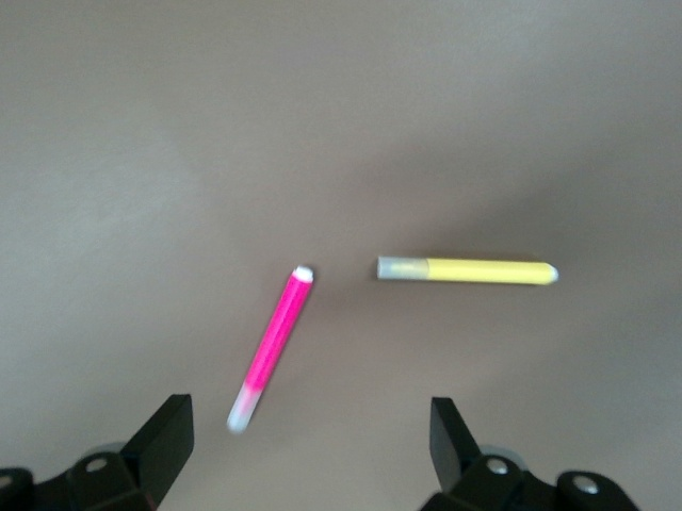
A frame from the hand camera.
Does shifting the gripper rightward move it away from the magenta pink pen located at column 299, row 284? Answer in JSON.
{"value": true}
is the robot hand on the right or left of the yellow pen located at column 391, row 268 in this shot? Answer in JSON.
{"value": "left"}
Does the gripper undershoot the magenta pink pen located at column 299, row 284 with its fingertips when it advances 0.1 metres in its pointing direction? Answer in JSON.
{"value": true}
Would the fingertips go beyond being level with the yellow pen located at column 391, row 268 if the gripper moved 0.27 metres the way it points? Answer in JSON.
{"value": true}
